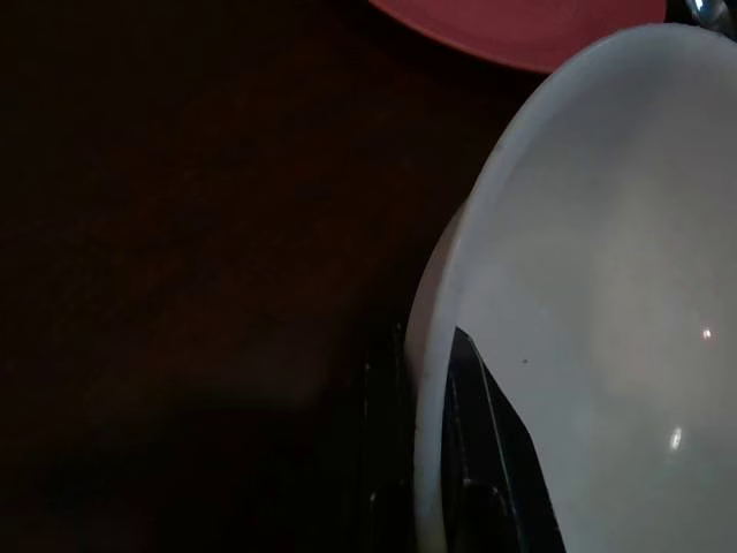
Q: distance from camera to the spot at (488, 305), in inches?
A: 5
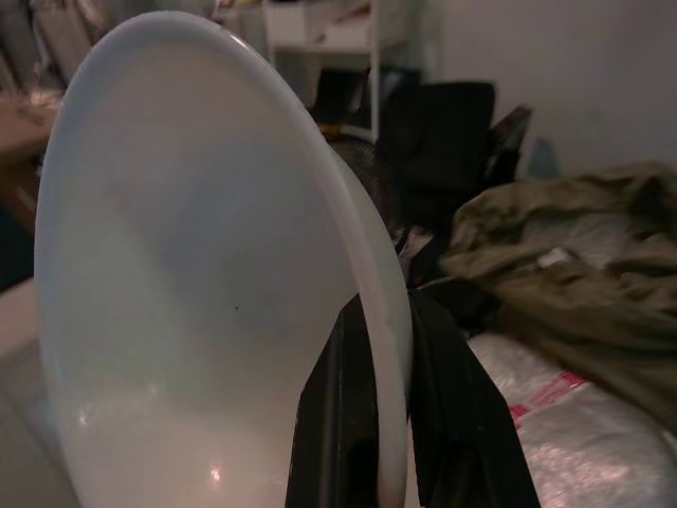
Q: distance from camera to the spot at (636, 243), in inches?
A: 29
